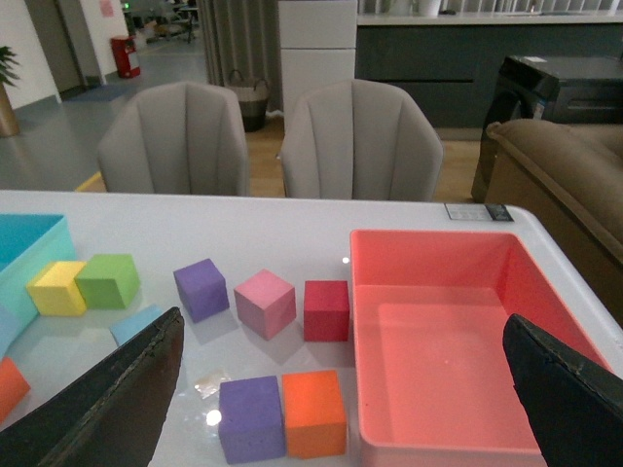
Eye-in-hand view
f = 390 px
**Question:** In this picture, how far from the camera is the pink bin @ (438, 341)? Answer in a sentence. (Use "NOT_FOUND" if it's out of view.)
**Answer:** Looking through the camera, the pink bin @ (438, 341) is about 0.532 metres away.

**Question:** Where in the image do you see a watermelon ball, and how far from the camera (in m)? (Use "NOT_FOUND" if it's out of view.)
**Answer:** NOT_FOUND

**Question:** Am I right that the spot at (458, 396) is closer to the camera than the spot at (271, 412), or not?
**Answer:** no

